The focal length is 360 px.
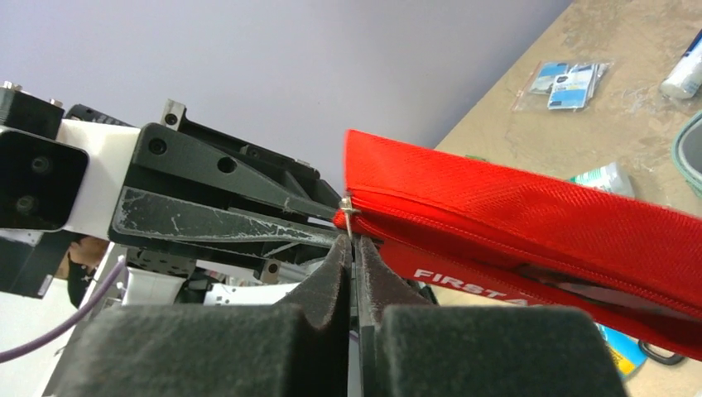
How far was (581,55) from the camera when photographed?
49.9cm

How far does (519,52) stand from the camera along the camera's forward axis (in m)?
0.616

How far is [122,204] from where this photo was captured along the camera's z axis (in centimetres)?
16.3

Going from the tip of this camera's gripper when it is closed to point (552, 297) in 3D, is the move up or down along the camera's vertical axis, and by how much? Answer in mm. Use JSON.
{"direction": "down", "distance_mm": 24}

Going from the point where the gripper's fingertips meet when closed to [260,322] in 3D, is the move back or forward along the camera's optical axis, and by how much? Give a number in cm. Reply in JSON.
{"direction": "back", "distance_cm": 11.6}

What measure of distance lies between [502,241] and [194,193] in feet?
0.460

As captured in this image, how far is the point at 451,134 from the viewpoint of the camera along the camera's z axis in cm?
65.3

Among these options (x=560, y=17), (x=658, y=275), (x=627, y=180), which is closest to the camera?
(x=658, y=275)

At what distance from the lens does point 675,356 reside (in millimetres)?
307

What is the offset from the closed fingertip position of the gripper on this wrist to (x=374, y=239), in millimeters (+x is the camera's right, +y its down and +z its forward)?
(9, 0, 4)

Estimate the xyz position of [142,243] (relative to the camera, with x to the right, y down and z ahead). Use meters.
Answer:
(-0.107, 0.019, 0.177)

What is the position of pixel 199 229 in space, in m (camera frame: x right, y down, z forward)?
(-0.074, 0.012, 0.169)

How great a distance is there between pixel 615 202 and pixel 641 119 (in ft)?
1.201

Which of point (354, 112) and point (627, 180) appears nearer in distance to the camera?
point (627, 180)

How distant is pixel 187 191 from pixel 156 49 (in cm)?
46.5

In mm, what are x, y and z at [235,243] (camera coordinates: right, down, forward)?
(-66, 21, 195)

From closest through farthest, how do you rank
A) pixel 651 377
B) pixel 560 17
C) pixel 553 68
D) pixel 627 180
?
pixel 651 377 < pixel 627 180 < pixel 553 68 < pixel 560 17

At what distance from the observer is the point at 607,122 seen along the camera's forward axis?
435 millimetres

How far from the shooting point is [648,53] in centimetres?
42.6

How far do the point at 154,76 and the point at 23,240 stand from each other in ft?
2.274

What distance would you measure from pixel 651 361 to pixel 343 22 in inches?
21.78

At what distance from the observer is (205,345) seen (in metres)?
0.032

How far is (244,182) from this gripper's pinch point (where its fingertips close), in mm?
61

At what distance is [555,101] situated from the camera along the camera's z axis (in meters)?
0.492

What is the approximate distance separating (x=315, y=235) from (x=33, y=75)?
0.609 metres

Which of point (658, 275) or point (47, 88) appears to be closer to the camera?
point (658, 275)

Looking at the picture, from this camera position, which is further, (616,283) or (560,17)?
(560,17)
